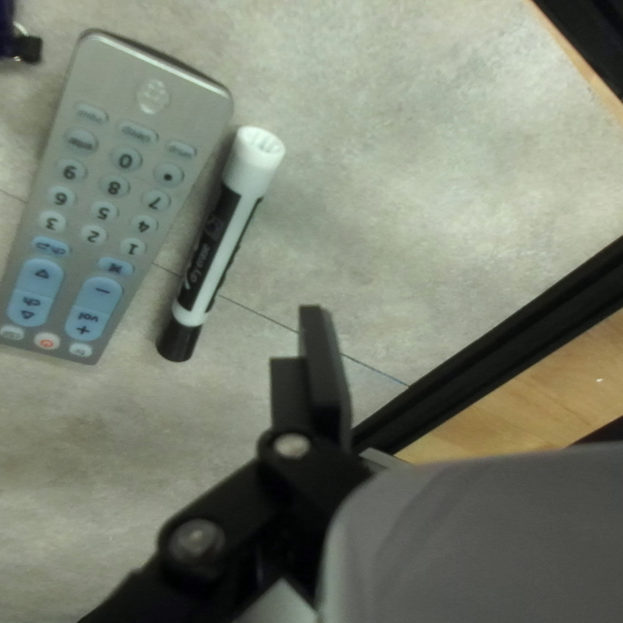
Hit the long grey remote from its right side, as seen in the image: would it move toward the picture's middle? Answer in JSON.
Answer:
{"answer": "no"}
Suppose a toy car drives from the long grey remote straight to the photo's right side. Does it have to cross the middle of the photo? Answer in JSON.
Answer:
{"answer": "yes"}
